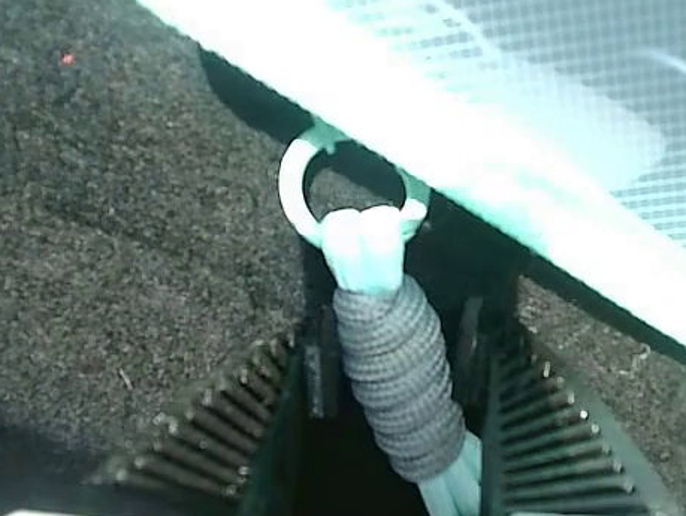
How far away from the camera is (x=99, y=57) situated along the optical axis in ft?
0.388

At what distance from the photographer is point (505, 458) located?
9.1cm

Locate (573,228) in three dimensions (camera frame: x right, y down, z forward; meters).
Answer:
(0.040, -0.005, 0.114)

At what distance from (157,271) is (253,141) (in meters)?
0.032

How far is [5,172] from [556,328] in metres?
0.106

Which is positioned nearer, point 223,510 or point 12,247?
point 223,510

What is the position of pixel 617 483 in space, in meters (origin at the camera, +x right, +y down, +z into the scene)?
(0.034, 0.028, 0.082)

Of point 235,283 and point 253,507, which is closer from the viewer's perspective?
point 253,507

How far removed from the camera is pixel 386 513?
0.144 metres

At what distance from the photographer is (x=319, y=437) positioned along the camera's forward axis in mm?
139

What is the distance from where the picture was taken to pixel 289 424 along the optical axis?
108 mm

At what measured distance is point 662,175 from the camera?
11.2 cm

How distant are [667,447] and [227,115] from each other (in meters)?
0.105

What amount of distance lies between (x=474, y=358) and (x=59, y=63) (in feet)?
0.288

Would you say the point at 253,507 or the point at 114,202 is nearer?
the point at 253,507

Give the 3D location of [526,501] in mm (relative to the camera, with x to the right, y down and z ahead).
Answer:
(23, 30, 83)

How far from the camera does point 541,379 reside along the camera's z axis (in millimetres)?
100

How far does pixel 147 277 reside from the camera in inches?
5.20

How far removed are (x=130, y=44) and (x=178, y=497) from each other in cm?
7.5

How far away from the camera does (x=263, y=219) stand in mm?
127

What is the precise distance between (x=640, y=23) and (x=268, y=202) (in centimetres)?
7.0
